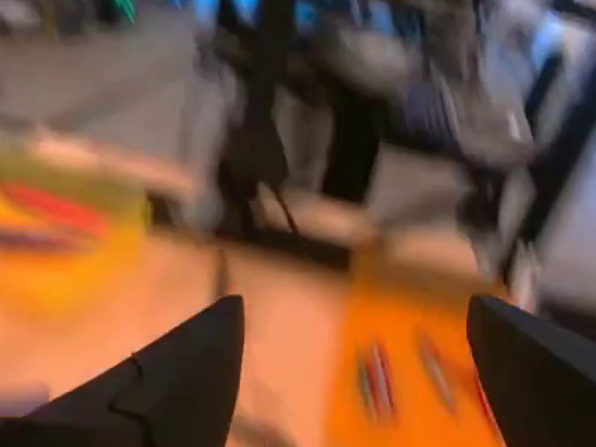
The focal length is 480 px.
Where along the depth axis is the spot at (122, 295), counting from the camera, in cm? 53.4 cm
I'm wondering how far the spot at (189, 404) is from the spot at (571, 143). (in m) 0.550 m
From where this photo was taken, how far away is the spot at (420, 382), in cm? 49.7 cm
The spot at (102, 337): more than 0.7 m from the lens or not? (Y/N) N
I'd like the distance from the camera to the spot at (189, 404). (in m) 0.072 m
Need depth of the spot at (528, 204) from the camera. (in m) 0.566 m
